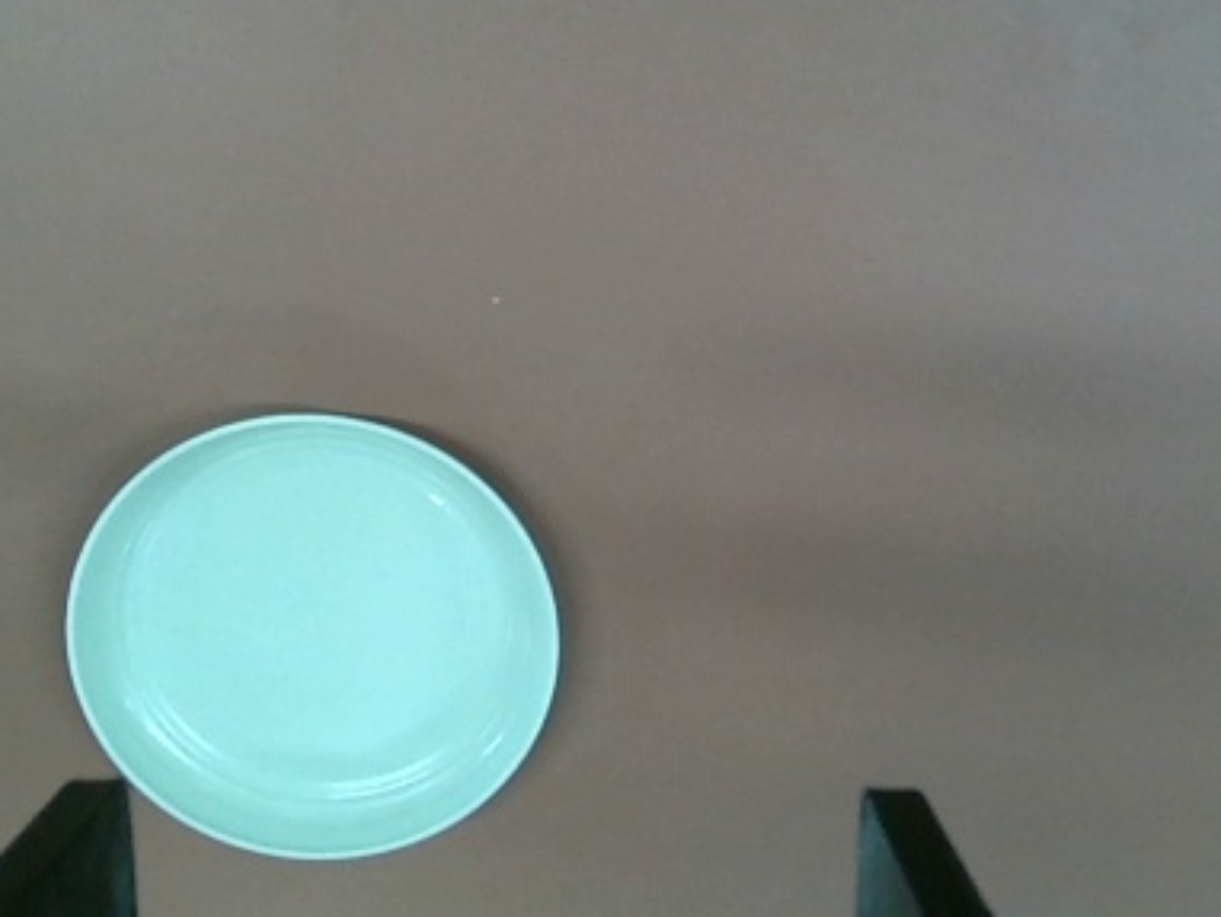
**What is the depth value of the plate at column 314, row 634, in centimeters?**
I'd say 52.3 centimeters.

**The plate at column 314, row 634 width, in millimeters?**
Looks like 198 millimeters.

